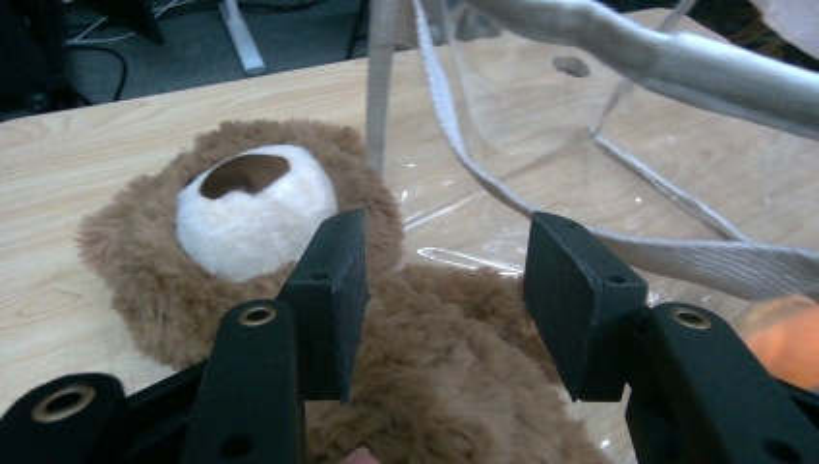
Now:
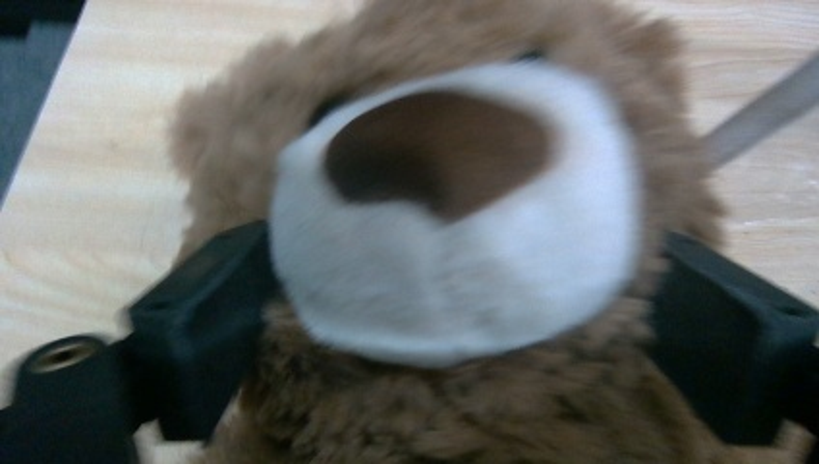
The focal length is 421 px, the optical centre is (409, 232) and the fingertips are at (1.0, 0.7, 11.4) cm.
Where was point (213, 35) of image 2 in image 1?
[96, 186]
